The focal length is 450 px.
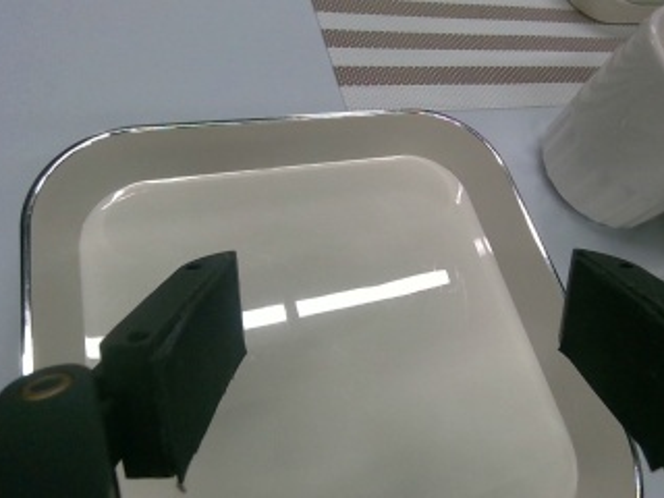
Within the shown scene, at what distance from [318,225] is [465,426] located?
3.26 inches

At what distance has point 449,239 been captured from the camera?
16.8cm

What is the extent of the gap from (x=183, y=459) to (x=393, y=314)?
0.093m

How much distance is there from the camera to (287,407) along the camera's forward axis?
13.4 cm

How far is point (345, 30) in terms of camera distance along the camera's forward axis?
0.210 meters

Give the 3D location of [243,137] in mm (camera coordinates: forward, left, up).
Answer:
(150, 29, 36)

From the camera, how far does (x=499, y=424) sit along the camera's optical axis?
14.3 cm

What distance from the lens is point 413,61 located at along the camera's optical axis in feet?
0.691

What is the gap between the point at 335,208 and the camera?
0.537 feet

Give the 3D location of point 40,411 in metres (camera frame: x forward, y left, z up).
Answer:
(0.058, 0.036, -0.020)

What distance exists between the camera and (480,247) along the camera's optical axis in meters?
0.168

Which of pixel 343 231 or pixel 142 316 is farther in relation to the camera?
pixel 343 231

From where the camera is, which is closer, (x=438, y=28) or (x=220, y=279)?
(x=220, y=279)

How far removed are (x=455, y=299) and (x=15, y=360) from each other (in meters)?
0.135

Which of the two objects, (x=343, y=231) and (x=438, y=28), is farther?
(x=438, y=28)

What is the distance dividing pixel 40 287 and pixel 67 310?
11mm

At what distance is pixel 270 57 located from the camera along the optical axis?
0.193 metres
